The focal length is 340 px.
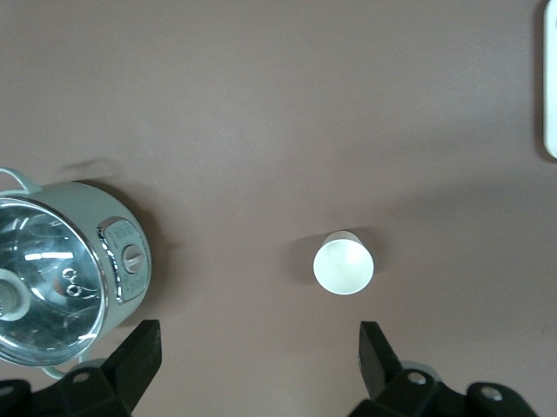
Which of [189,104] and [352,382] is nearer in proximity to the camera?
[189,104]

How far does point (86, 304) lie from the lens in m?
0.489

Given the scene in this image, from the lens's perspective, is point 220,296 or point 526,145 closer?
point 526,145

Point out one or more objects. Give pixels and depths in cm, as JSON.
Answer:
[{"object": "steel pot", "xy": [52, 278], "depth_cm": 48.3}]

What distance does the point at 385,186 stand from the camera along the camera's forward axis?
496 millimetres

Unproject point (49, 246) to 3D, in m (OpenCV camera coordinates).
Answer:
(-0.327, 0.048, 0.471)

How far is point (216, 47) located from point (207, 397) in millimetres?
589

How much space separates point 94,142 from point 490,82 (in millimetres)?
590

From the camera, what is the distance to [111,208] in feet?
1.623

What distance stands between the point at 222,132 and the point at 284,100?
0.104 m

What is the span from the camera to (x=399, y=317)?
53.3cm

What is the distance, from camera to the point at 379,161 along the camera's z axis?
489mm

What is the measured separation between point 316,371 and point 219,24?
0.566 meters

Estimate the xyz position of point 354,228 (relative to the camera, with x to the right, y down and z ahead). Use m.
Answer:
(0.112, 0.024, 0.514)

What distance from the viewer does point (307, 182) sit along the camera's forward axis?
50.8cm

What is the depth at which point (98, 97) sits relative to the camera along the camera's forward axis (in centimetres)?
51.9

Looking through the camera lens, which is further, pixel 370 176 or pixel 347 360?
pixel 347 360

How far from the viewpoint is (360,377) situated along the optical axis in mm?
562
